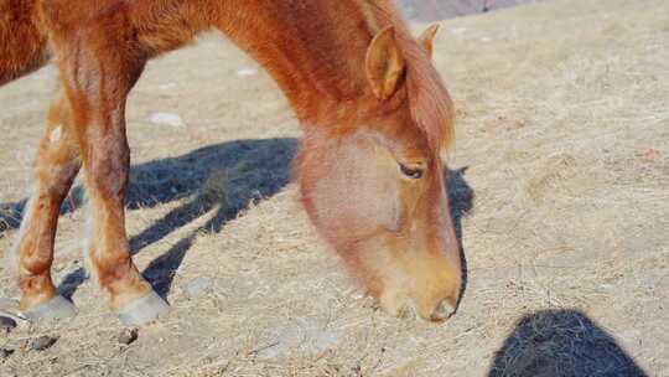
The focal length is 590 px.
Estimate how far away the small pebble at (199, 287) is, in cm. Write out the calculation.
Edges: (185, 293), (210, 280)
True size ≈ 20.0 cm
Size in the image = √((210 - 185)² + (293 - 280)²) = 28 px
Distance from the camera = focal length × true size / size in the image = 590 × 20.0 / 28 = 421.4 cm
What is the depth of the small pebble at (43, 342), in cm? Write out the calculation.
Edges: (29, 345), (57, 339)
True size ≈ 17.8 cm
Size in the image = √((57 - 29)² + (345 - 339)²) = 29 px
Distance from the camera = focal length × true size / size in the image = 590 × 17.8 / 29 = 362.1 cm
